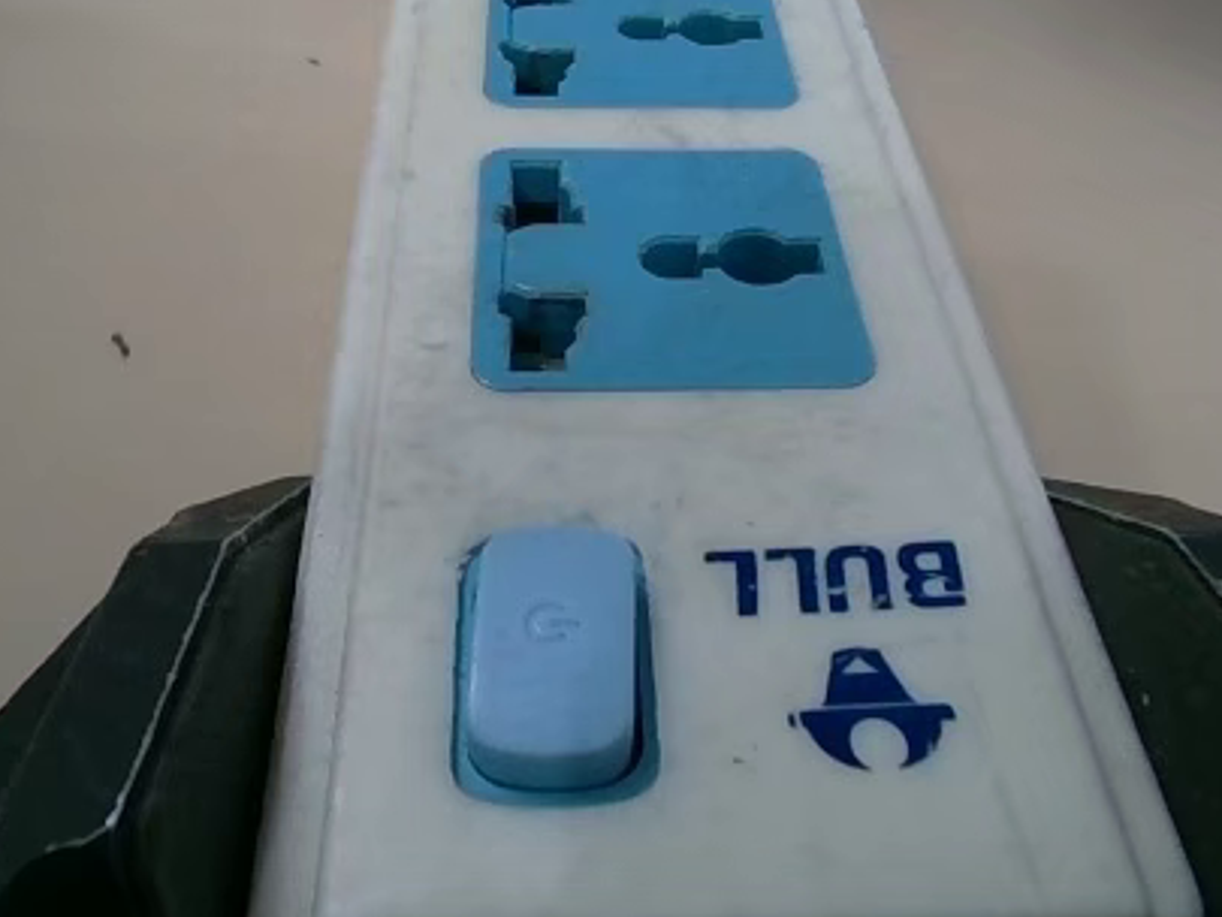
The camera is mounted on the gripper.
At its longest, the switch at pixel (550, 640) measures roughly 1.6 cm.
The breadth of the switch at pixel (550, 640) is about 1.0 cm.
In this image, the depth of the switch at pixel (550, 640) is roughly 7.0 cm.
